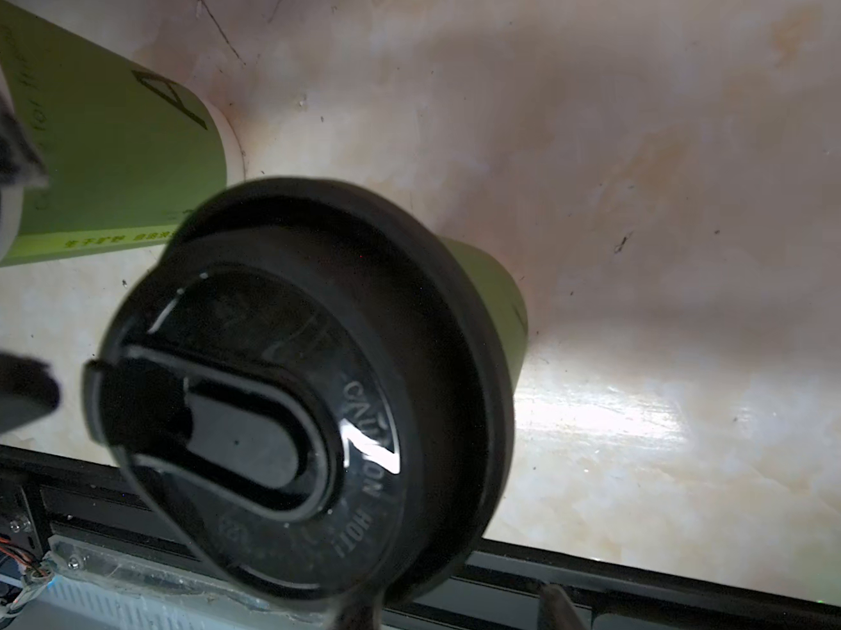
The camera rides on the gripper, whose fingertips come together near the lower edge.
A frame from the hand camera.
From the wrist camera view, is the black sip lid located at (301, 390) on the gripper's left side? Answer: yes
